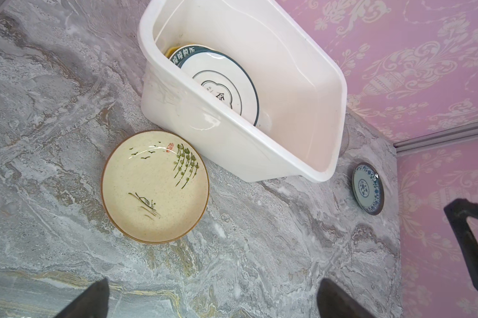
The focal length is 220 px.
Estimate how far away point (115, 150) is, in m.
0.337
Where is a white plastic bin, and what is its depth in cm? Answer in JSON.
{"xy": [207, 136], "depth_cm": 34.9}
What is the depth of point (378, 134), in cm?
80.1
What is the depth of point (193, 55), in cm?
41.1
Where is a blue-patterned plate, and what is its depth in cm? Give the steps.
Location: (367, 188)
Edge pixels: (363, 162), (371, 214)
Span in the image = √((371 - 363)² + (214 - 162)²) = 53 px
Actual span ≈ 15.2 cm
Distance = focal length × actual span / span in the image = 220 × 15.2 / 53 = 63.1 cm
